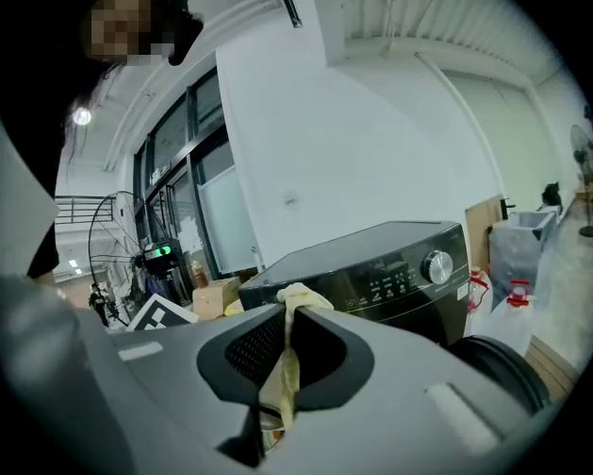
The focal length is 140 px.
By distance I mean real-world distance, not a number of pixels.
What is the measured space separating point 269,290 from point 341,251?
0.23m

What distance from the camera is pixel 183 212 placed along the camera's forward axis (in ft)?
5.98

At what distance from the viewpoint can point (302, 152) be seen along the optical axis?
1.00 metres

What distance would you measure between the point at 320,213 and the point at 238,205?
1006 mm

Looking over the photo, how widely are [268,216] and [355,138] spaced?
90.5cm

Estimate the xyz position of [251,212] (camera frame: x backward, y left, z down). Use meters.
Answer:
(-1.148, 0.379, -0.206)

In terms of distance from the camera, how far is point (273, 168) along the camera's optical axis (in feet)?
3.50

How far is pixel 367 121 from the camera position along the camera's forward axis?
0.84m

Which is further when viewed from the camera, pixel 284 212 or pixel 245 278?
pixel 245 278

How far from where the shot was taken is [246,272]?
66.27 inches

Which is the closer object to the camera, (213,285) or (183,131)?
(213,285)

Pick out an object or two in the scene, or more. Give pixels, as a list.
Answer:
- cloth (297, 297)

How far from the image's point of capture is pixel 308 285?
29.3cm

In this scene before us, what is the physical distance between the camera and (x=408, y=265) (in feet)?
0.78

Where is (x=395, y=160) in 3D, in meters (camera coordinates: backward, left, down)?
(-0.826, -0.711, -0.550)

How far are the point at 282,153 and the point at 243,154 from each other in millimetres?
372

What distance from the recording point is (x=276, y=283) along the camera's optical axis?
324mm

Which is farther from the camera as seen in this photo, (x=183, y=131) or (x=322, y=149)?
(x=183, y=131)
